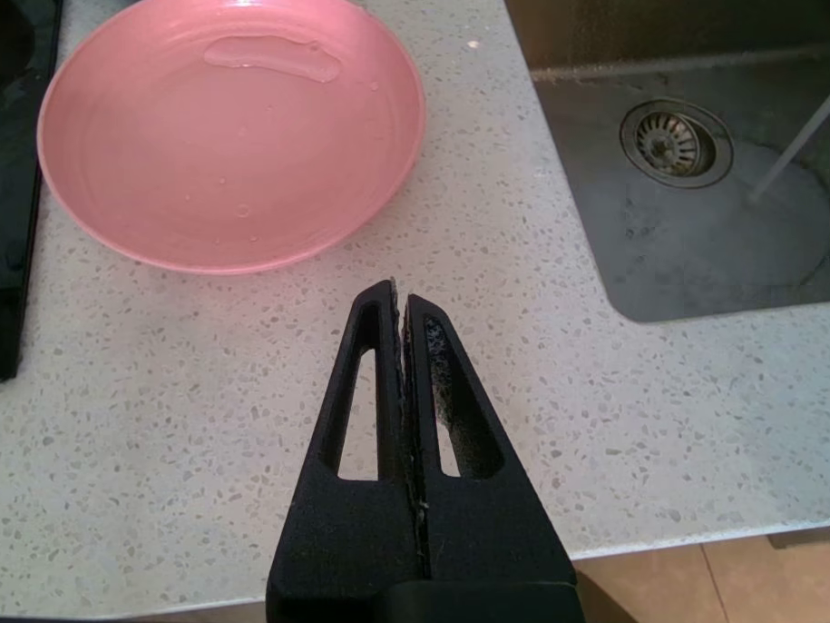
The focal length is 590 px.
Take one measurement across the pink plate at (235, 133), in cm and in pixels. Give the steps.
Actual size: about 20.3 cm
Edges: (38, 133), (422, 133)
Size in the image = 422 - 38 = 384 px
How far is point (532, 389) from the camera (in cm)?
27.4
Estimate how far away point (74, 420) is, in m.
0.267
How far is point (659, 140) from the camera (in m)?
0.608
